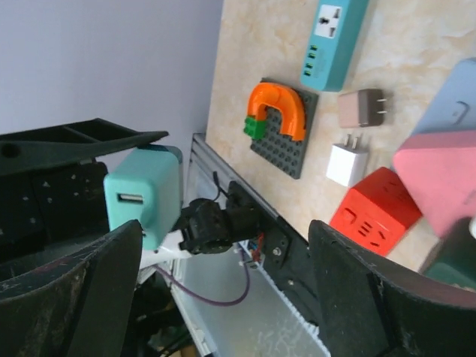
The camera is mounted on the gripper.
Measured at the fingertips, my distance to the red cube socket at column 377, row 213 is 7.2 inches.
In the left-right direction, the teal USB charger plug at column 339, row 15 is displaced from the claw by 4.8 inches right.
The distance between the camera and the teal USB charger plug at column 339, row 15 comes out to 14.3 inches.
